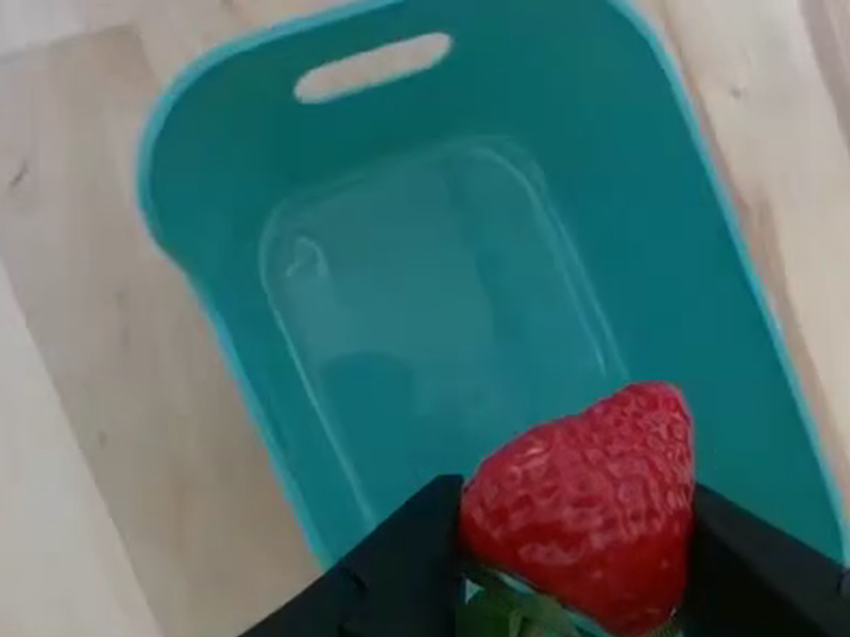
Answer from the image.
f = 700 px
### Suppose the red strawberry located at (x=579, y=495) were placed in the teal tupperware's spot. Would it appear smaller in the camera image than it does now?
Yes

### Which way must the camera pan, right or left, for the red strawberry located at (x=579, y=495) to arrive at the middle of the frame?
Right

### If my eyes are on the red strawberry located at (x=579, y=495) and I'm where the camera is, should I glance right or left to spot the teal tupperware?
Left

### Using a heat-style depth colormap where near is light and far is dark, would the teal tupperware or the red strawberry located at (x=579, y=495) be the darker patch? Answer the teal tupperware or the red strawberry located at (x=579, y=495).
The teal tupperware

